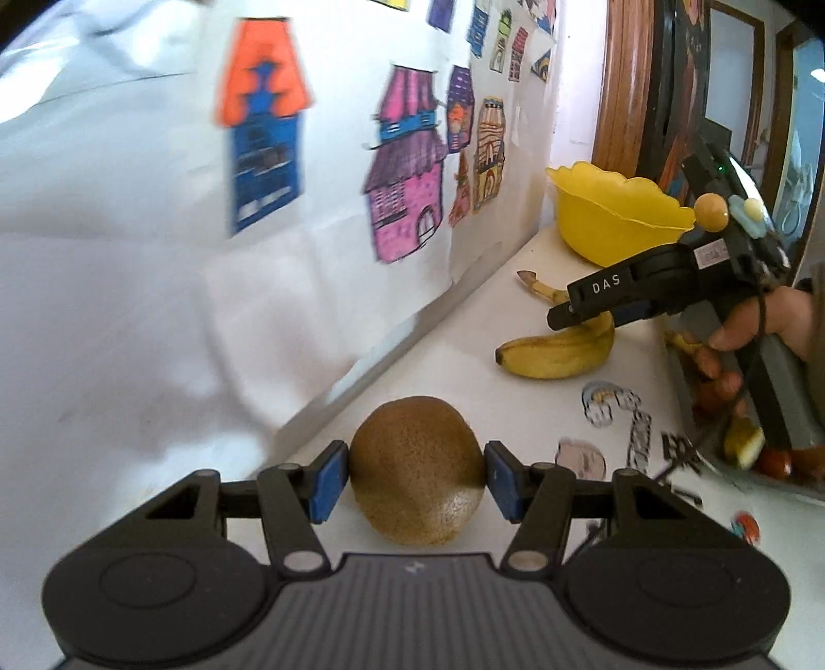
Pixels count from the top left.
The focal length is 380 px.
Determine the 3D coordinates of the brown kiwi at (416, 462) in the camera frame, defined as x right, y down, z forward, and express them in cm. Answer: [0.0, 3.5, 12.6]
